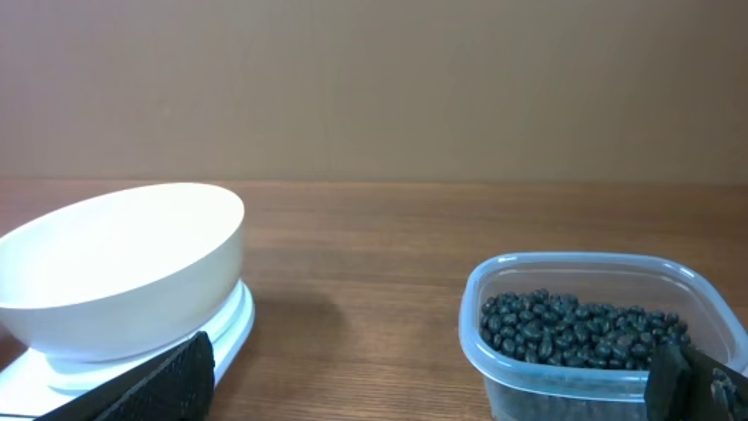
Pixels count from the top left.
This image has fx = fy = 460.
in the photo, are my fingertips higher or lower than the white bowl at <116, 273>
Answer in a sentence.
In the photo, the fingertips appear lower than the white bowl at <116, 273>.

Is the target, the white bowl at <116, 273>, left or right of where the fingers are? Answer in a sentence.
To grasp the white bowl at <116, 273>, the jaws have to slide left.

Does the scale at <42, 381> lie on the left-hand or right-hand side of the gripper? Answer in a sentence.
The scale at <42, 381> is positioned to the gripper's left.

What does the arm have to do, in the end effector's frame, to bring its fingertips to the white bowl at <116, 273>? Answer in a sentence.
Using the gripper's own axes, the move from the fingertips to the white bowl at <116, 273> is 26.4 cm to the left, 14.2 cm down and 23.9 cm forward.

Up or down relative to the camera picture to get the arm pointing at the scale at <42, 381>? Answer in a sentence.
From the wrist cam's viewpoint, getting the tool on the scale at <42, 381> means going down.

